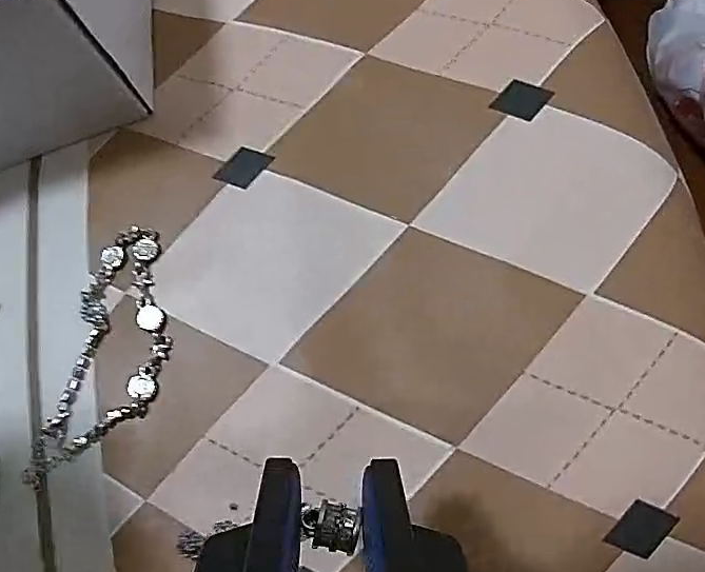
Judging by eye, the spot at (x=444, y=489) is 15.2 cm from the camera.
As the crow flies, the spot at (x=160, y=497) to the spot at (x=510, y=553) is 9.2 cm.
Seen from the camera, the spot at (x=162, y=485) lies at a depth of 16.5 cm.
Looking at the spot at (x=57, y=330) and the spot at (x=510, y=553), the one further back is the spot at (x=57, y=330).
From the spot at (x=70, y=102) to the spot at (x=162, y=485) it is 12.0 cm.
The photo places the spot at (x=160, y=497) at a depth of 16.4 cm.
